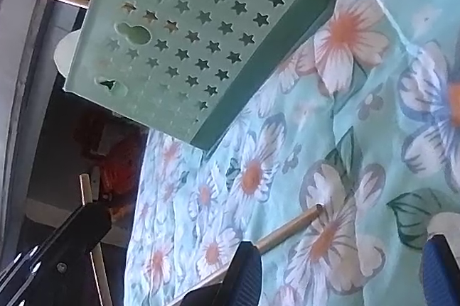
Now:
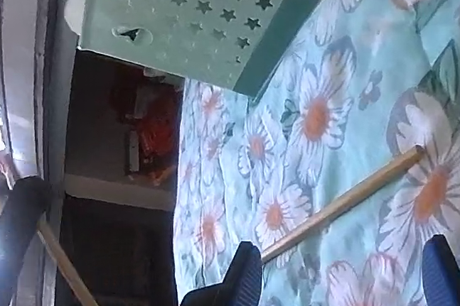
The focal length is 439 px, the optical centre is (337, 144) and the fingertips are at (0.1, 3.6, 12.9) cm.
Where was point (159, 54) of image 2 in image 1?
[131, 105]
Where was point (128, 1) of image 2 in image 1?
[110, 58]
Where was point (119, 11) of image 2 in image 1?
[102, 64]
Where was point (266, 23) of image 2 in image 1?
[223, 91]
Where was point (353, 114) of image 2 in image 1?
[277, 176]
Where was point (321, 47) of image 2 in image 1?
[262, 119]
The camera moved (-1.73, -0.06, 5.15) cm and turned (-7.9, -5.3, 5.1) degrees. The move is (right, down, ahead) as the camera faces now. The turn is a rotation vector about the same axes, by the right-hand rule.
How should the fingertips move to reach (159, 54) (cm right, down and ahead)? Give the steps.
In image 1: (131, 105)
Lens distortion: too large to triangulate
Depth: about 28.1 cm
Right of the camera: about -12.3 cm
Down from the camera: about -6.3 cm
From the fingertips = (right, down, depth) - fingertips = (-12.3, -6.3, 28.1) - (0.1, 3.6, 12.9) = (-12.4, -9.9, 15.2) cm
Between the fingers? no
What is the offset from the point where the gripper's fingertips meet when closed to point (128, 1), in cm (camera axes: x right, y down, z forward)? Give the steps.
In image 1: (110, 58)
Lens distortion: too large to triangulate
Depth: about 23.9 cm
Right of the camera: about -13.0 cm
Down from the camera: about -8.9 cm
From the fingertips = (right, down, depth) - fingertips = (-13.0, -8.9, 23.9) - (0.1, 3.6, 12.9) = (-13.1, -12.5, 11.0) cm
Between the fingers? no
